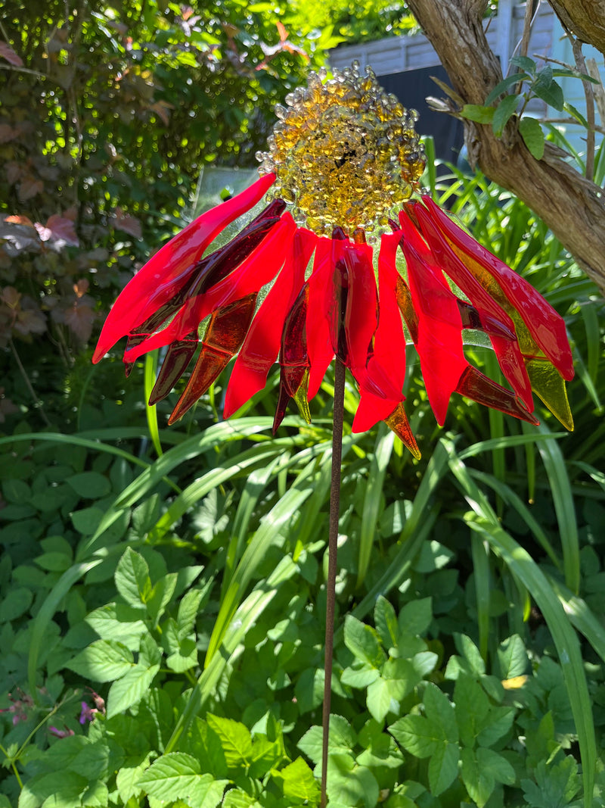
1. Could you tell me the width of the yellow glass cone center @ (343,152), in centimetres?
9.9 centimetres
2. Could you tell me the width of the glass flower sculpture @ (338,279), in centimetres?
25.7 centimetres
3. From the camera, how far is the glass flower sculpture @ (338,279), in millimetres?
587 millimetres
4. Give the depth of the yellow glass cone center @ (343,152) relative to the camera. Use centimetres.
61.2 centimetres
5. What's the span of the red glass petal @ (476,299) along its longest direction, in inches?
5.6 inches
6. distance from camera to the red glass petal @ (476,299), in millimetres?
593 millimetres
